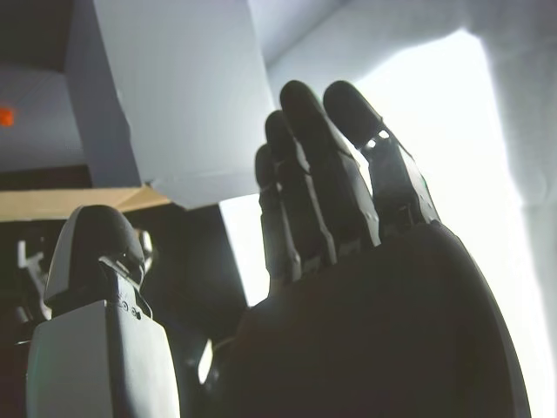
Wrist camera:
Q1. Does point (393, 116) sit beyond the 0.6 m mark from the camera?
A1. No.

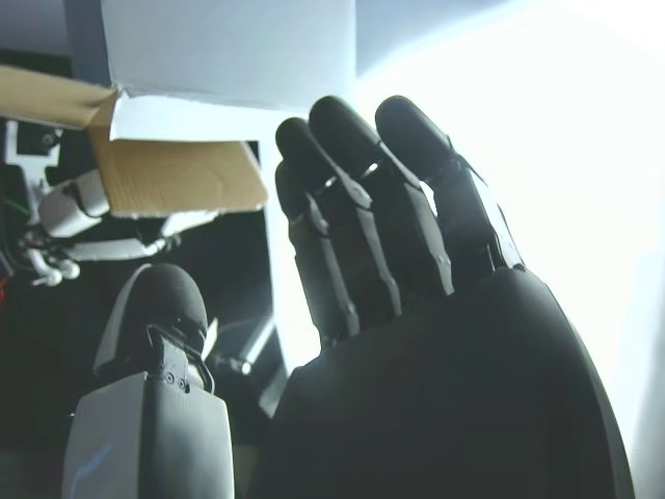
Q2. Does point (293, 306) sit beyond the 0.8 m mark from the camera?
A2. No.

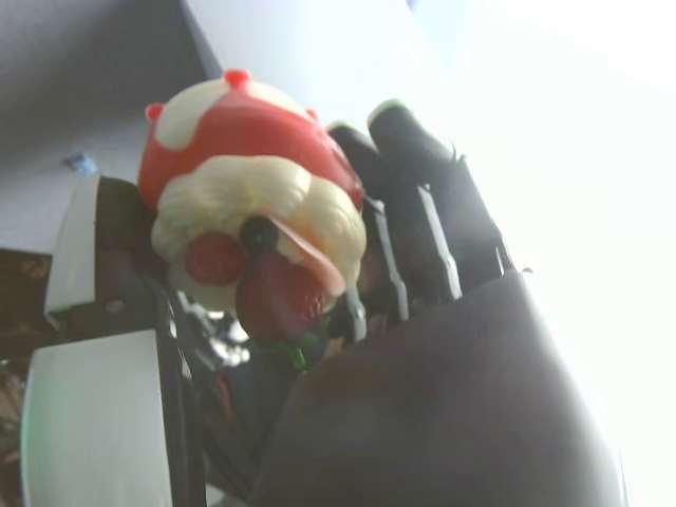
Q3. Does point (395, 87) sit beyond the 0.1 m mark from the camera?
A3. Yes.

